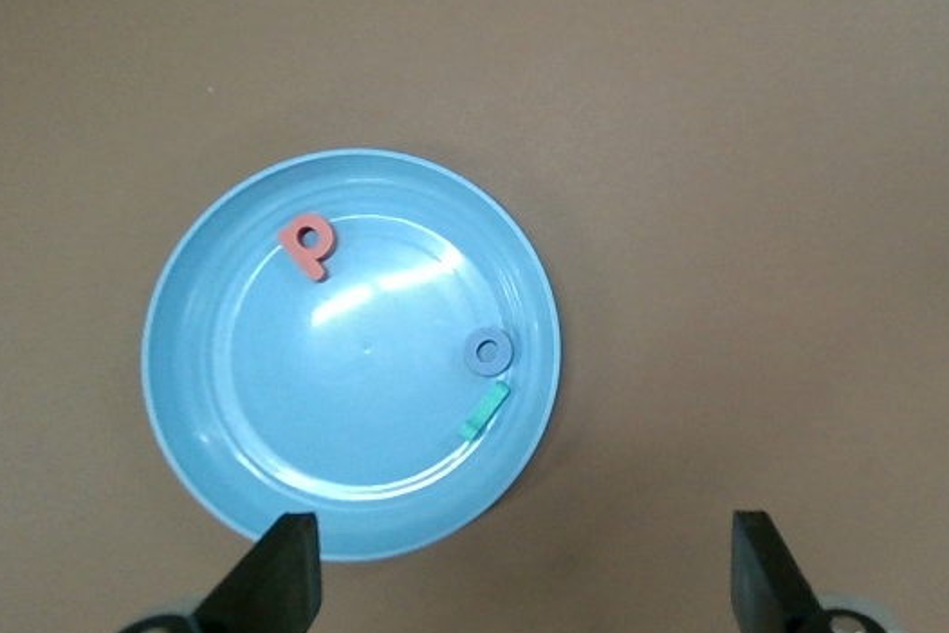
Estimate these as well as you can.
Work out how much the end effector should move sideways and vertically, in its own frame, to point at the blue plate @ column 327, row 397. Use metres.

left 0.113m, down 0.022m

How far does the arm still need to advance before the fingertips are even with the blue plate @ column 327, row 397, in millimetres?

approximately 184mm

